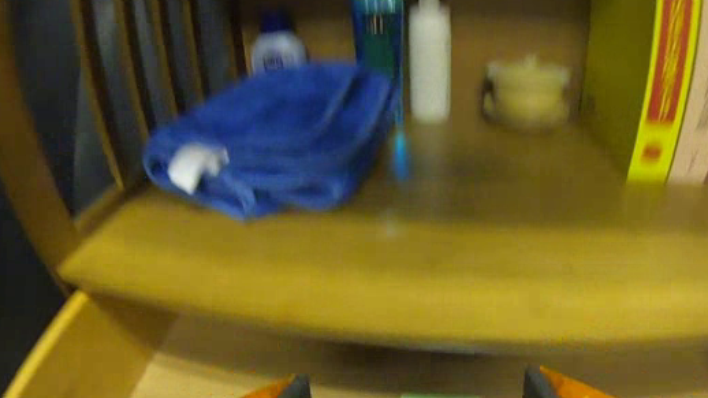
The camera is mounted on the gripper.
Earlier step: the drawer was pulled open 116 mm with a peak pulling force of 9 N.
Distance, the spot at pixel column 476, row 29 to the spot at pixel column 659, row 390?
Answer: 45.2 centimeters.
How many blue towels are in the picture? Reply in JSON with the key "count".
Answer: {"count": 1}
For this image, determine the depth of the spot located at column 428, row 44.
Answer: 43.6 centimeters.
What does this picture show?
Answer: It is a blurry view of a wooden shelf holding a blue cloth, some bottles, a small pale pot-like object and a yellow and red book or box, with an open drawer below.
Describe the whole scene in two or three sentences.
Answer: A wooden shelf with a curved front edge holds a bundled blue cloth on the left, with bottles behind it and a small cream-coloured container further right. A yellow and red book or box stands at the right side, and wooden slats rise on the left. Below the shelf a drawer seems to be open, and two orange-tipped gripper fingers show at the bottom edge of the blurry image.
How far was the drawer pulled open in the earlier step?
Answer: The drawer was pulled open 116 mm.
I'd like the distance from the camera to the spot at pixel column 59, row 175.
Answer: 32.5 centimeters.
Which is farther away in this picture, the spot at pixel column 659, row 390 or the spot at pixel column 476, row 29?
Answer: The spot at pixel column 476, row 29.
